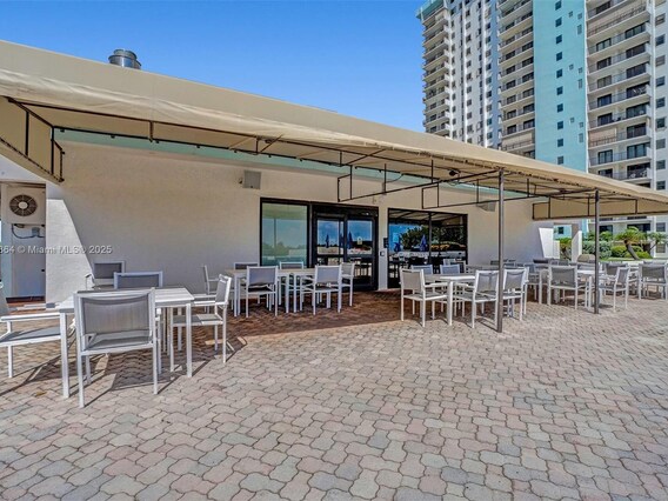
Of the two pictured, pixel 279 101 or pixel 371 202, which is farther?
pixel 371 202

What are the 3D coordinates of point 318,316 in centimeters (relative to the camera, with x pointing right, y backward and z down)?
(-27, -621, 113)

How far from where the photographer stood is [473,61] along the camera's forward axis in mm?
53911

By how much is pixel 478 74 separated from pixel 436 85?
7.26 meters

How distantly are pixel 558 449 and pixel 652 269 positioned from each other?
865 centimetres

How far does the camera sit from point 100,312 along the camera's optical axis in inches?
109

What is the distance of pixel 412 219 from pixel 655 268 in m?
5.77

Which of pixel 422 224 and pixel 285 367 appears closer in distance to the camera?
pixel 285 367

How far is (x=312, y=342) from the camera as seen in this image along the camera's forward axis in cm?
453

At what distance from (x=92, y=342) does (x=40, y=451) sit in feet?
3.24

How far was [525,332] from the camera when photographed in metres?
5.17

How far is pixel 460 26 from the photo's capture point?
183 feet

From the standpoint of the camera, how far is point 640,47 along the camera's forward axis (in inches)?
1396

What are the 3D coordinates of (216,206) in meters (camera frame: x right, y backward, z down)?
(-2.48, -7.75, -0.94)

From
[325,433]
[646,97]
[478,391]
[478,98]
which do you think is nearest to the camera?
[325,433]

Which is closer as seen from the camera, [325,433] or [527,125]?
[325,433]

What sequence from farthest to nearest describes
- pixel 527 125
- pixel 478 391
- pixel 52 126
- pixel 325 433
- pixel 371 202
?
pixel 527 125, pixel 371 202, pixel 52 126, pixel 478 391, pixel 325 433

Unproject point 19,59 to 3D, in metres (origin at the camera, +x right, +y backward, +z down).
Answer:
(-2.12, -2.47, -1.29)

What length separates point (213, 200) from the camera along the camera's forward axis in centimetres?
772

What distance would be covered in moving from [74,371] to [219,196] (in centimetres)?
481

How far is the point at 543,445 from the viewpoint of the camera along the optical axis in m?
2.23

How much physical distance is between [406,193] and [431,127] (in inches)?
2210

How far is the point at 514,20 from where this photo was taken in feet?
151
